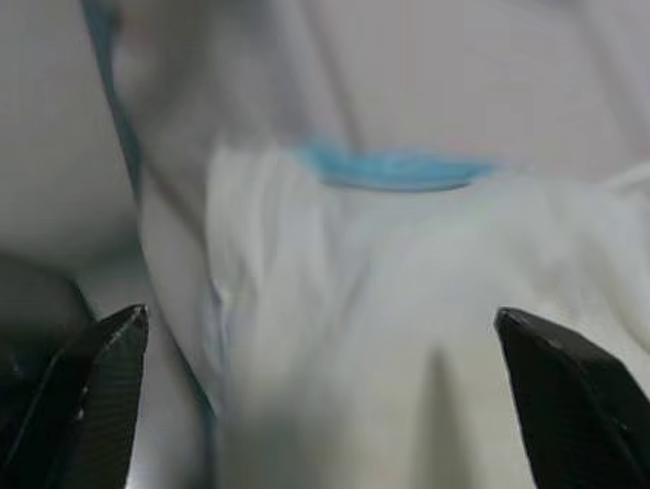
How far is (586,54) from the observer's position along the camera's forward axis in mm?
323

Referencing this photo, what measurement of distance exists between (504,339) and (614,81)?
25.9 cm

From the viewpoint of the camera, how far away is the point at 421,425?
0.16 metres

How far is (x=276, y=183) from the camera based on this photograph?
19.6cm

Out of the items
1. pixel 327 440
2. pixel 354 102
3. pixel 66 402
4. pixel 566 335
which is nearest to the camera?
pixel 66 402

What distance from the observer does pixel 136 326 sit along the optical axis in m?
0.10

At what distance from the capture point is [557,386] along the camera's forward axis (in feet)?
0.30

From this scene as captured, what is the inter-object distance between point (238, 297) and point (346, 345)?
0.04 metres

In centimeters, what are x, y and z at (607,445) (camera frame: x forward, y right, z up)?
(8.0, 3.7, -2.6)

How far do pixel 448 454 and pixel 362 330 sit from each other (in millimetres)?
39

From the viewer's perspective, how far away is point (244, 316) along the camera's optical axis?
0.18 meters

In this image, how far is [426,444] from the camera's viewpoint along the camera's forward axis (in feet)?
0.52

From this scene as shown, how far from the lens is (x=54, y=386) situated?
0.258 ft

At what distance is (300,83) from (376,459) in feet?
0.59

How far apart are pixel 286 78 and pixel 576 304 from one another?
0.17 m

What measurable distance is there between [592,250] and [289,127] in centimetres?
14.9

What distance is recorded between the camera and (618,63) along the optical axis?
0.33 meters

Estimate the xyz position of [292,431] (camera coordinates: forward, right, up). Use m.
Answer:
(0.162, -0.009, -0.051)

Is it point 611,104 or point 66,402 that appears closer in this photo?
point 66,402

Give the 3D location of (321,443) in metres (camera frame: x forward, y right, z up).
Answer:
(0.158, -0.001, -0.053)

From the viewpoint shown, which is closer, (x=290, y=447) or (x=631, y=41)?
(x=290, y=447)

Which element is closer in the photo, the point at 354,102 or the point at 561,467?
the point at 561,467

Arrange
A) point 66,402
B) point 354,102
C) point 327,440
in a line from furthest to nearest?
point 354,102 > point 327,440 > point 66,402
